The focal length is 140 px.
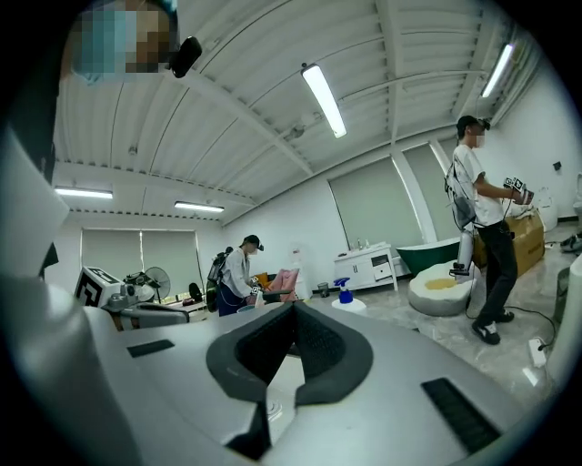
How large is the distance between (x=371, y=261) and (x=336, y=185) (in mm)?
1884

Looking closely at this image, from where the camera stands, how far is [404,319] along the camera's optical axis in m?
1.165

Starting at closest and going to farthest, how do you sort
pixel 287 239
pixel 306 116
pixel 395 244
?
pixel 306 116, pixel 395 244, pixel 287 239

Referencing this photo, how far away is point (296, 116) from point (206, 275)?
16.237 feet

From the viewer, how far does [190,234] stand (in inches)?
157.15

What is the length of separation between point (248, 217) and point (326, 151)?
2972 mm

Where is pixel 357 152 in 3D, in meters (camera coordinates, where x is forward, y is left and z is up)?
(2.484, -1.358, 1.712)

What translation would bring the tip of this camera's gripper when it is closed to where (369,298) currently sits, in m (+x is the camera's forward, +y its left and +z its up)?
(1.896, -1.288, -1.042)

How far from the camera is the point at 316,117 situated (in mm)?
1463

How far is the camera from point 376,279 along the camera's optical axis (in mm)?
2070

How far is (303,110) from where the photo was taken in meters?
1.552

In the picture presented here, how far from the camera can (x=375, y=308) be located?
164.7 centimetres

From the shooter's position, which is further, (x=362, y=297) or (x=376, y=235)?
(x=376, y=235)

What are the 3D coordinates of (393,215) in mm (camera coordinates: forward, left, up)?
(2439, -2051, 381)

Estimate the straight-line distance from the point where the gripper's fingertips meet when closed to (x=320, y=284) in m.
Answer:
3.000

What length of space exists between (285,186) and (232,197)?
4.576 feet

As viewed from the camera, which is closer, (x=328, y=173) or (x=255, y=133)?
(x=255, y=133)

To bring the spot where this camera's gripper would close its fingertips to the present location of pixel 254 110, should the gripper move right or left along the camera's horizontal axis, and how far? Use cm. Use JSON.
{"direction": "left", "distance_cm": 50.2}

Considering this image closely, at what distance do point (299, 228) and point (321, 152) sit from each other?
5.963 feet

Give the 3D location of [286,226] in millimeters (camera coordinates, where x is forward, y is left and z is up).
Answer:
(3554, 166, 198)

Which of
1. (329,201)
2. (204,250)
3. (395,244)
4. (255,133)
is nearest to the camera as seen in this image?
(255,133)

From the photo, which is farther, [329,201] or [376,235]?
[329,201]

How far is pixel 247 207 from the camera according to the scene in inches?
161.47

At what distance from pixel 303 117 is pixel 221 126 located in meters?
1.114

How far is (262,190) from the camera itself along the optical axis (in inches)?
141.03

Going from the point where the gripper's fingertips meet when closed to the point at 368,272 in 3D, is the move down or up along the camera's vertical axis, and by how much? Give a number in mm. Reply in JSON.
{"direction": "down", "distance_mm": 616}

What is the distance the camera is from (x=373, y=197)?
8.676ft
